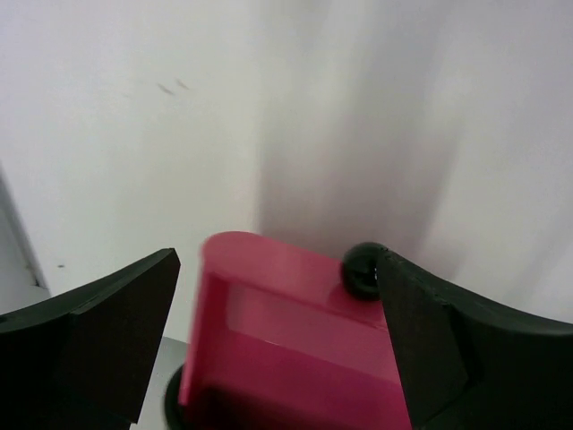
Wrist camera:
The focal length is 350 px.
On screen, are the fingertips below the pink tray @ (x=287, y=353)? No.
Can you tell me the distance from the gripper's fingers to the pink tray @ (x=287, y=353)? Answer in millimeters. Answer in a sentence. Right now, the pink tray is 158 millimeters from the gripper tips.
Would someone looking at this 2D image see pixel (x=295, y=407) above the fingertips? No.
